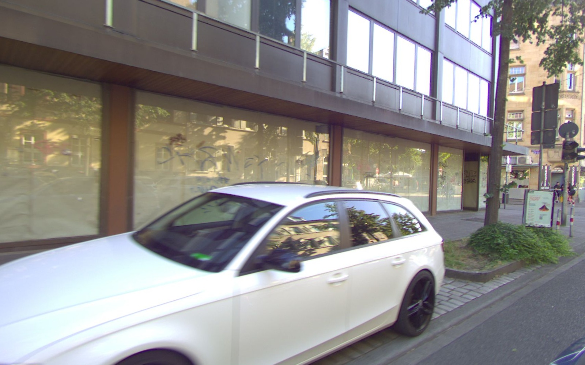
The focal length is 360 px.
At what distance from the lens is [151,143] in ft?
22.3

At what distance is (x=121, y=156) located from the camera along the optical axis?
20.8 feet

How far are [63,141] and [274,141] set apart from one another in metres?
4.60

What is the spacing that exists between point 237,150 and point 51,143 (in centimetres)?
367

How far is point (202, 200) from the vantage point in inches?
137

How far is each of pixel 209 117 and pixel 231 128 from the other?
58cm

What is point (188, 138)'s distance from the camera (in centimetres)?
733

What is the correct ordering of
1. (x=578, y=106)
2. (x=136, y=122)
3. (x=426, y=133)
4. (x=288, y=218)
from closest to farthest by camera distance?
(x=288, y=218) < (x=136, y=122) < (x=426, y=133) < (x=578, y=106)

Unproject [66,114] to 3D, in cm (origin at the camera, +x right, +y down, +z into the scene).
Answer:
(-374, -109, 579)

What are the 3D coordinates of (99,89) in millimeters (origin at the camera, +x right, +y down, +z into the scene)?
(-3340, -1546, 6103)

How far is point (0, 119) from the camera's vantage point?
17.0 feet

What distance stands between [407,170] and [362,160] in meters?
2.67

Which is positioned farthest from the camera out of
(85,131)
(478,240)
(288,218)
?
(478,240)

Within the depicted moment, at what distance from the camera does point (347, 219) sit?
4077mm

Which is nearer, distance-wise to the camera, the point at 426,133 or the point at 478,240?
the point at 478,240

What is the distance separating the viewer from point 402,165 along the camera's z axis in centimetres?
1305

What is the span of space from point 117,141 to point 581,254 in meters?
10.00

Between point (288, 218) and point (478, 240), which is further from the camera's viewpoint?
point (478, 240)

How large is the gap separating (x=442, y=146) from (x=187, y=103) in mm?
11313

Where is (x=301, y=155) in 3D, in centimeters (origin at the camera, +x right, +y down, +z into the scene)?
(23, -68, 957)

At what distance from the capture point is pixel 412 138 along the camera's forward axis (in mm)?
13449

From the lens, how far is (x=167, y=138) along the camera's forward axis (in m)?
7.02

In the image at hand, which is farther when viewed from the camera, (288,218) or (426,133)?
(426,133)
